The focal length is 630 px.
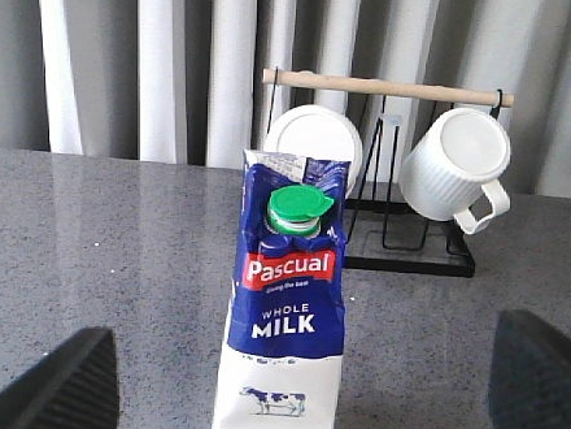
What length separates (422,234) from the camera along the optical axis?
0.72 meters

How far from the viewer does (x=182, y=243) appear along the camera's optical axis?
0.66 metres

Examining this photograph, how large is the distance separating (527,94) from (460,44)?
11.0cm

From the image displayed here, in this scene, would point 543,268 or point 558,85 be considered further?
point 558,85

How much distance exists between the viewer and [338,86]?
61.1cm

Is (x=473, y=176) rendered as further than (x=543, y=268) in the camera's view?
No

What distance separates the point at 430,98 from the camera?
24.23 inches

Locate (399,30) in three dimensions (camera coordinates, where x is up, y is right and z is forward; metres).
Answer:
(0.219, 0.136, 0.750)

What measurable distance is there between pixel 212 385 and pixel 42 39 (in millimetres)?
513

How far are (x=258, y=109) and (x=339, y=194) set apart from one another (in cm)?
46.0

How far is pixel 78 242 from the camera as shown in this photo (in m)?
0.64

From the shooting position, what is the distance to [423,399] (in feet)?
1.63

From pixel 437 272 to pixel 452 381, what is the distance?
154 millimetres

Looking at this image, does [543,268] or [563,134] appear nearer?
[543,268]

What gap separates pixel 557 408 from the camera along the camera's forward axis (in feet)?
0.28

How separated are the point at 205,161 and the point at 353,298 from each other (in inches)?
12.98

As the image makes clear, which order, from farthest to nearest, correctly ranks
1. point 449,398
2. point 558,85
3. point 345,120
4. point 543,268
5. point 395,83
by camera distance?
point 558,85 > point 543,268 > point 395,83 > point 345,120 > point 449,398

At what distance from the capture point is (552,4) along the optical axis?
28.79 inches

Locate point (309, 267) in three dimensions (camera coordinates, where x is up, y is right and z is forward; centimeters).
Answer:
(-2.9, 1.3, 35.1)

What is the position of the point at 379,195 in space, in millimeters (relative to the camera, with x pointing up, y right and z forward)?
(23, 115, 771)

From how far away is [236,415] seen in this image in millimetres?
390

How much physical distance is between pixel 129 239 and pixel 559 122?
556 millimetres

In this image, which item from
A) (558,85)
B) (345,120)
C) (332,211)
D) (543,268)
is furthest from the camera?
(558,85)
